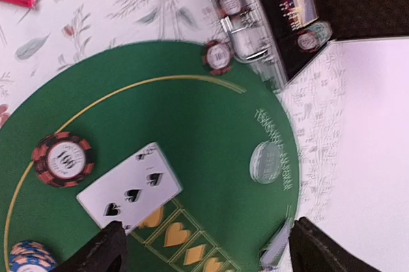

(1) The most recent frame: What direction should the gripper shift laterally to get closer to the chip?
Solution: left
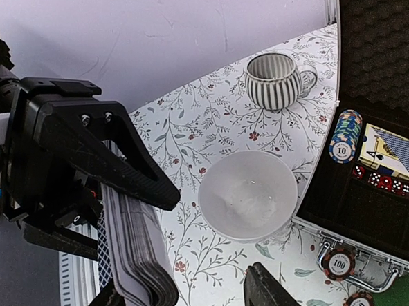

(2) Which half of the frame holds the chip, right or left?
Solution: right
